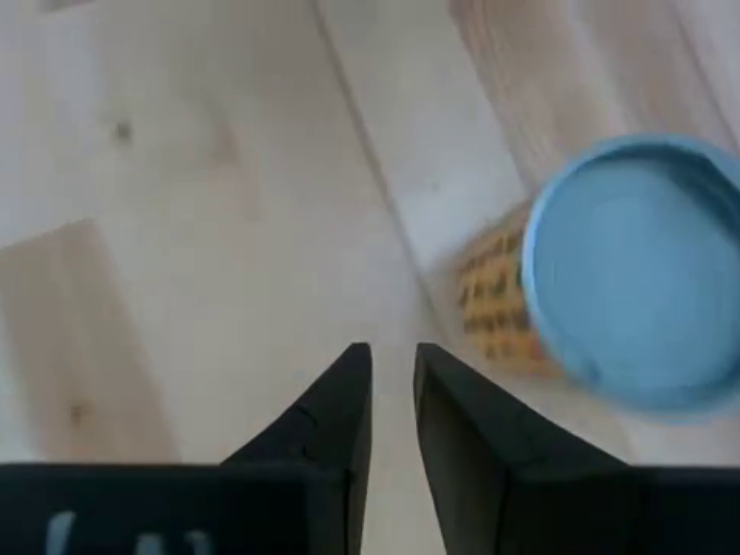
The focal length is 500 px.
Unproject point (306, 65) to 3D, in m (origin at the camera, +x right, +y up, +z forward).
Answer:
(-0.022, 0.074, 0.174)

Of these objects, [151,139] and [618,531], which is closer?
[618,531]

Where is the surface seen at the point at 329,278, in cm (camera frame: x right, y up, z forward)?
(-1.4, 0.0, 16.5)

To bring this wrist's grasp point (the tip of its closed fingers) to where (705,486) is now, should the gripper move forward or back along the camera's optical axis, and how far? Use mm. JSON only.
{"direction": "back", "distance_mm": 74}

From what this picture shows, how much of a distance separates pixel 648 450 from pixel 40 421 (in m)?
0.195

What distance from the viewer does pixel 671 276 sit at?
111mm

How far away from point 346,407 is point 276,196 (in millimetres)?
107

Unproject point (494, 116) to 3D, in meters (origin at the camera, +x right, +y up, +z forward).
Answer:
(0.043, 0.057, 0.178)

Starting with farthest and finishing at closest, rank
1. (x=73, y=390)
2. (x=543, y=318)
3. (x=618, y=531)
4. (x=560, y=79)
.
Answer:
(x=560, y=79) → (x=73, y=390) → (x=543, y=318) → (x=618, y=531)

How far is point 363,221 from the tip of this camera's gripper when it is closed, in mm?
71

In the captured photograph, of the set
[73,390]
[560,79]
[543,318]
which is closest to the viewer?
[543,318]

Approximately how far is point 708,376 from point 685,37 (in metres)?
0.145

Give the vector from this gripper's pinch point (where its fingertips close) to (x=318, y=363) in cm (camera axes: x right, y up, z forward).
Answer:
(-2.3, -0.8, 5.1)

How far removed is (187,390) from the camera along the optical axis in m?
0.155

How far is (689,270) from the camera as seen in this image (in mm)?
111

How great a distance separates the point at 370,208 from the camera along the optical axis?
169 millimetres

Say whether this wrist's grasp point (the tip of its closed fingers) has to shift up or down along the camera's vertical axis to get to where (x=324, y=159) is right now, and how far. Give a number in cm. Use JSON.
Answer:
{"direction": "up", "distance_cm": 6.0}

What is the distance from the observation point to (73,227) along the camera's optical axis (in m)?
0.158

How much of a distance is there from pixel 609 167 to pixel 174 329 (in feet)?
0.426

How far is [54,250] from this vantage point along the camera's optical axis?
156 millimetres

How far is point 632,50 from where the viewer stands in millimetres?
188

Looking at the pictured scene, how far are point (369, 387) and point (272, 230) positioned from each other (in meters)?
0.093

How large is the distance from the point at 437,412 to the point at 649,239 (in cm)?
6.4

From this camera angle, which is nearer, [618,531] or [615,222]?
[618,531]

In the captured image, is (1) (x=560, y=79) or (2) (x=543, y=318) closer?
(2) (x=543, y=318)

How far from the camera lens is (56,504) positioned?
0.033 m

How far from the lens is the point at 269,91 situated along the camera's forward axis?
171 mm
